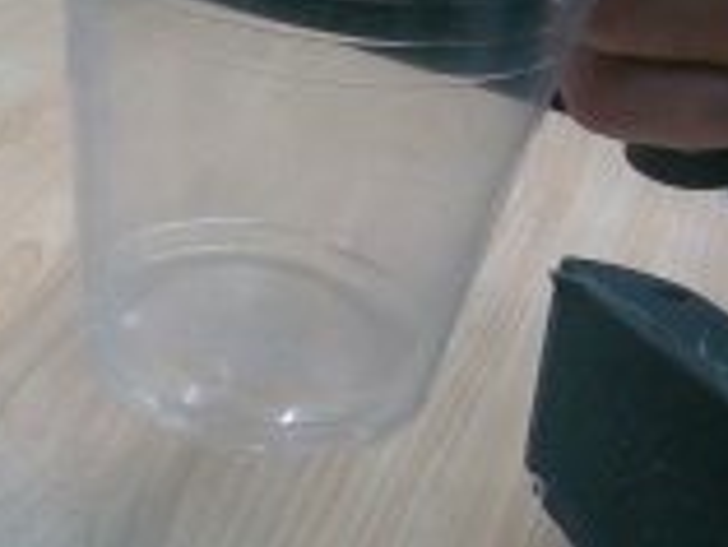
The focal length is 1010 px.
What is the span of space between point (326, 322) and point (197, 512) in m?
0.197

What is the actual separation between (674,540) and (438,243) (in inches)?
1.50

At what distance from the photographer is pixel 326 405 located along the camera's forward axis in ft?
0.397

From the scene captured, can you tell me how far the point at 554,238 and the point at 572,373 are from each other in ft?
1.227

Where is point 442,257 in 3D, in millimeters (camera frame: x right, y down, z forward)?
(8, -2, 114)

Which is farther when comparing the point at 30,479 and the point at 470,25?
the point at 30,479

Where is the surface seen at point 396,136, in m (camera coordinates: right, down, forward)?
(0.003, -0.013, 0.100)

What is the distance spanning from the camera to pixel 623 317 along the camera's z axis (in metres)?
0.096

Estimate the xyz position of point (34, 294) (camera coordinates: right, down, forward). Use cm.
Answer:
(-12.0, 0.8, 35.4)

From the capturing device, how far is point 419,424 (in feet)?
1.144

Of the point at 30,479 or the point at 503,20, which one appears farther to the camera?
the point at 30,479

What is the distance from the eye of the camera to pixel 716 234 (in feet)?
1.661

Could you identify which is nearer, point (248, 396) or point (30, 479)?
point (248, 396)

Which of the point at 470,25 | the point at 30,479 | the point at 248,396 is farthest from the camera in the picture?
the point at 30,479

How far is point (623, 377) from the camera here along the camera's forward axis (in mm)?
95

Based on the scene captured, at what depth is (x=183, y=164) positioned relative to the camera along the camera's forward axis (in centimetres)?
10.2

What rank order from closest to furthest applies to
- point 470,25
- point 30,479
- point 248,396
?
point 470,25, point 248,396, point 30,479

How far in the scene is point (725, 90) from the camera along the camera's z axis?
18.9cm

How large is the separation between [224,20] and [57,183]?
347 millimetres

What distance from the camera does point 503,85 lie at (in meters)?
0.101

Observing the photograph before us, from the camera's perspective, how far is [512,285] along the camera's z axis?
433 mm

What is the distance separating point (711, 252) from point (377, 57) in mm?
424

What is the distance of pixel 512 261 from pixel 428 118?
1.150 feet
